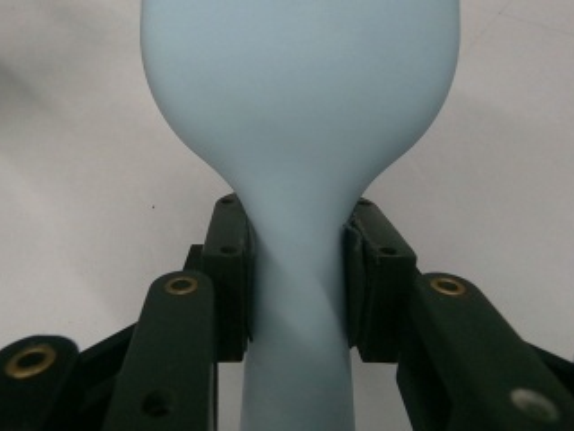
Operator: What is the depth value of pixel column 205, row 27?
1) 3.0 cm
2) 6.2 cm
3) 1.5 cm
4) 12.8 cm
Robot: 2) 6.2 cm
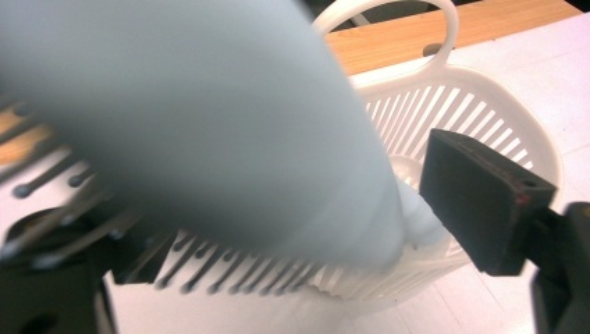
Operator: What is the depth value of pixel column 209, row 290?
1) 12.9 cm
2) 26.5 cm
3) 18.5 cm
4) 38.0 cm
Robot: 3) 18.5 cm
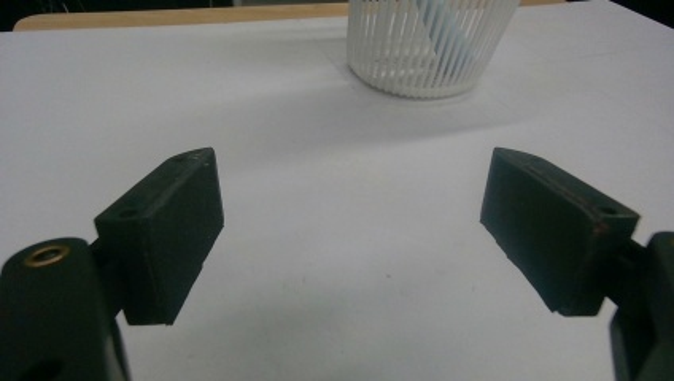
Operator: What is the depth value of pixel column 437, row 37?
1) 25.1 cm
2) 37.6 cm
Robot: 1) 25.1 cm
